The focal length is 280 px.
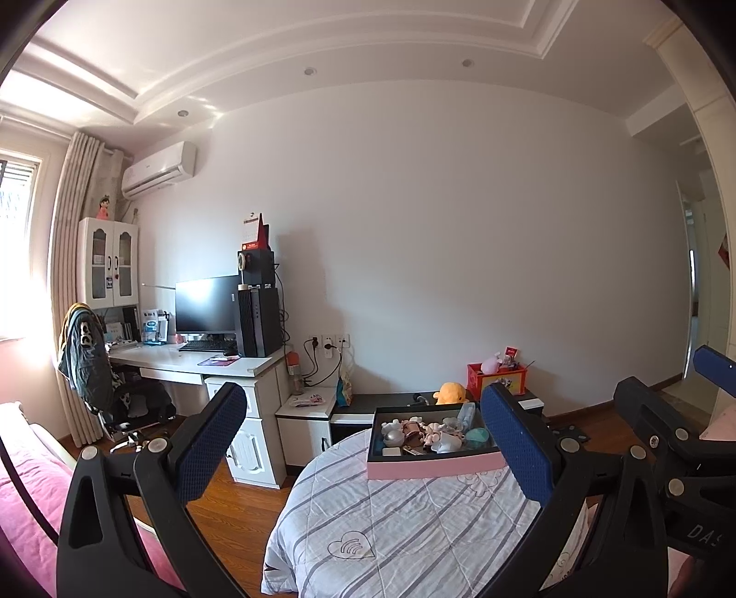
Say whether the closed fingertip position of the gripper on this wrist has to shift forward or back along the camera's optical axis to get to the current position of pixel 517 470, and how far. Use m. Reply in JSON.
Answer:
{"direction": "back", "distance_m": 0.058}

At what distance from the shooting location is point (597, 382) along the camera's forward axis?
1558 mm

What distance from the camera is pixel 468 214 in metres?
1.62

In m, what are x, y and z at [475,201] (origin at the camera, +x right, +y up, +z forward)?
(0.720, 0.639, 1.613)

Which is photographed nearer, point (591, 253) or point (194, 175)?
point (591, 253)

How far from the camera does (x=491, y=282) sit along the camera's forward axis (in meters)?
1.62

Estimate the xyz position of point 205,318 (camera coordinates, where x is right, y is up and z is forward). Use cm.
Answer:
(-100.4, -9.8, 162.9)

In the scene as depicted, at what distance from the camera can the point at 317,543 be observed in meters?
0.31

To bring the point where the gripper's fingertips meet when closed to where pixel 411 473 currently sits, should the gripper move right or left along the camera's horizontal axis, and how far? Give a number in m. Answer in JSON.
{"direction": "right", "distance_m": 0.098}

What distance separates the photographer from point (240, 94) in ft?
5.03

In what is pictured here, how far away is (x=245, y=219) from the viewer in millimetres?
1501

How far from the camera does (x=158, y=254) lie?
1.85 metres

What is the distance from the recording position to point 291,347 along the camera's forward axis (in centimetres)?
172.5

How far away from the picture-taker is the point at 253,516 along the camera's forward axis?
102.5cm

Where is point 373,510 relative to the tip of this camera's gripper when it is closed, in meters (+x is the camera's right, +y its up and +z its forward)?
(0.020, -0.319, 0.259)

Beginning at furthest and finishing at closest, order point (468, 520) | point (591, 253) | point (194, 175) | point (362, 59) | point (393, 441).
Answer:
point (194, 175) > point (591, 253) > point (362, 59) > point (393, 441) > point (468, 520)

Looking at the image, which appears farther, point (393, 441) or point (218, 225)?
point (218, 225)

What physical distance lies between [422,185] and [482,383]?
1239 mm

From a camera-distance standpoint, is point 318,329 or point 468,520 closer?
point 468,520

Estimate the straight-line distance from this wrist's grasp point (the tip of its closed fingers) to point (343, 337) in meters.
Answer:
1.60

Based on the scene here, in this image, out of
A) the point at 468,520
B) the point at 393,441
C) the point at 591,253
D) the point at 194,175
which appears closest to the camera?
the point at 468,520

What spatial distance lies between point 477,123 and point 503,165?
13.94 inches

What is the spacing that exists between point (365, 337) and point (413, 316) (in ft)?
1.03

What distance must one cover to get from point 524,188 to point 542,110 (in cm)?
81.9

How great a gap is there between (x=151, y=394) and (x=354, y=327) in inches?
57.17

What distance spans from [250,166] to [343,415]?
174.5cm

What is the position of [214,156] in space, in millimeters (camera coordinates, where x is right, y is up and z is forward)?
(-1138, 1129, 1765)
